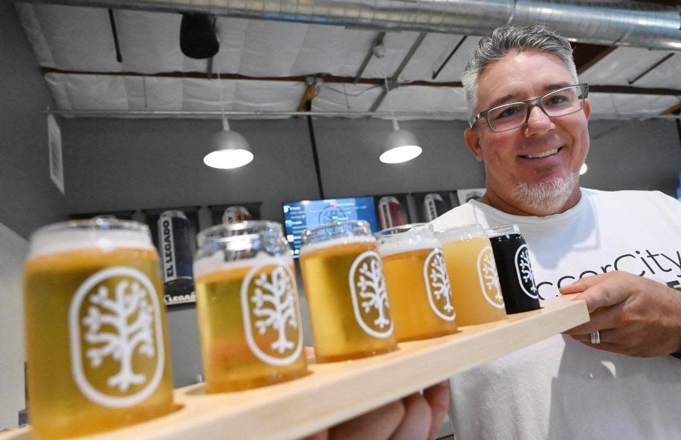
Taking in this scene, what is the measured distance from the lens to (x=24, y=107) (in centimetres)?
327

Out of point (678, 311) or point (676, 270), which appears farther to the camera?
point (676, 270)

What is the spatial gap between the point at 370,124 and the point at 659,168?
15.2 feet

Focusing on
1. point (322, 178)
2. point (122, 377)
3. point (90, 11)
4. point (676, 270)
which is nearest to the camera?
point (122, 377)

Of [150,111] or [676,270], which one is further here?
[150,111]

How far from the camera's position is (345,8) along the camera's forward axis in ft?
9.34

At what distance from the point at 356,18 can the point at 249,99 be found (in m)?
2.19

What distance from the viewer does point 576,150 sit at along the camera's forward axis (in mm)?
1447

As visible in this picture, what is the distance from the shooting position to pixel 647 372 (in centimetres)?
122

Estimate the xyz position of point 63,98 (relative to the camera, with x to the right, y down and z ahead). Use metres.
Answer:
(-2.58, -1.13, 4.31)

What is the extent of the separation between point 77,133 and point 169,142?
0.87m

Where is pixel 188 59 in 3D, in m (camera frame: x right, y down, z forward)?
(-1.31, -1.39, 3.99)

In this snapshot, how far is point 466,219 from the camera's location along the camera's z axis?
151cm

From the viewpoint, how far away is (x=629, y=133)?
6.98m

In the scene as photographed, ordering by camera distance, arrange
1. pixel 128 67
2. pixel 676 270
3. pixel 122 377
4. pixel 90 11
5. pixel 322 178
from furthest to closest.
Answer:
pixel 322 178 → pixel 128 67 → pixel 90 11 → pixel 676 270 → pixel 122 377

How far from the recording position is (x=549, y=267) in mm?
1376

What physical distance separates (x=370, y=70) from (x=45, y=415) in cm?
462

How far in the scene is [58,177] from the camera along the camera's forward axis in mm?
4145

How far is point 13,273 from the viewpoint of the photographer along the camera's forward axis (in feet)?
9.01

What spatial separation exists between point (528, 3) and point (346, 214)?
2.68 metres

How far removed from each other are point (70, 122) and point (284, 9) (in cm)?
308

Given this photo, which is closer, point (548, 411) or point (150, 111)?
point (548, 411)

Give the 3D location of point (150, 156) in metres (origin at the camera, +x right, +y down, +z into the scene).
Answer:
(-2.01, -0.68, 4.89)
